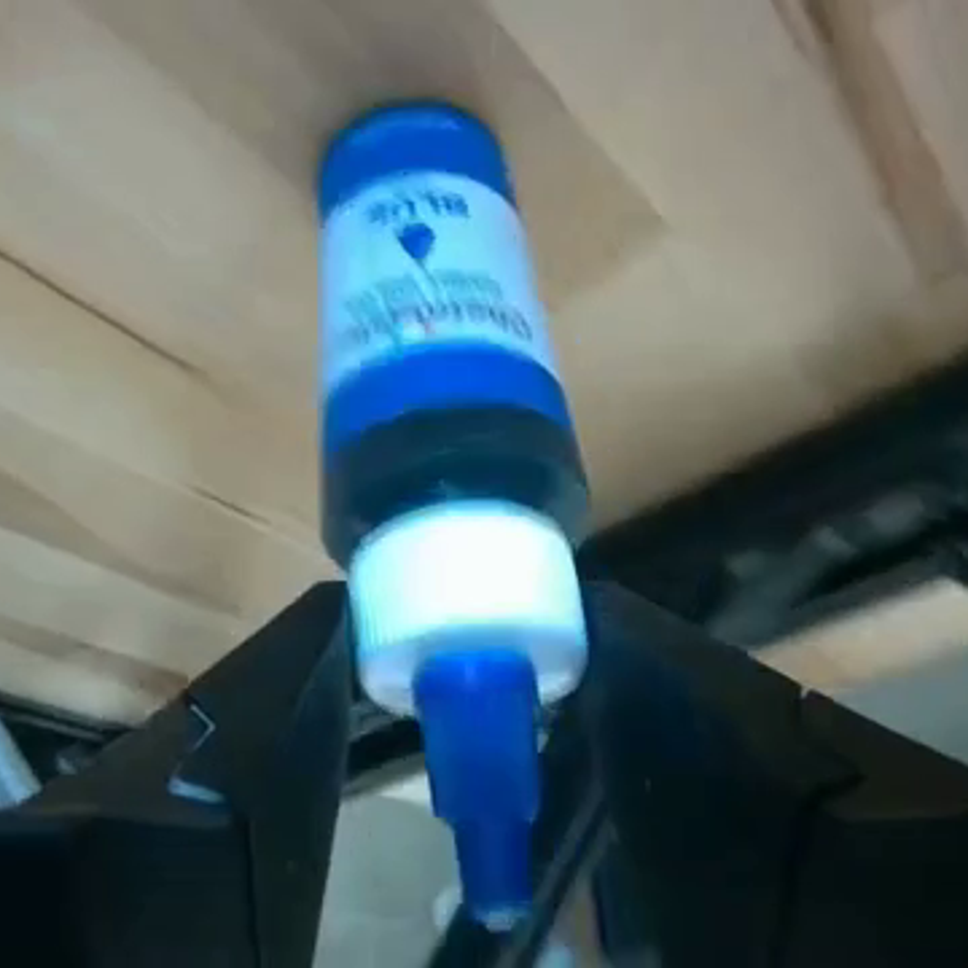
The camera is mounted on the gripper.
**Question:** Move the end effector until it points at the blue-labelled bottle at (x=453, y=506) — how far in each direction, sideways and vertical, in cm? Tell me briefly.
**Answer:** Correction is 0.5 centimeters to the left and 2.0 centimeters up.

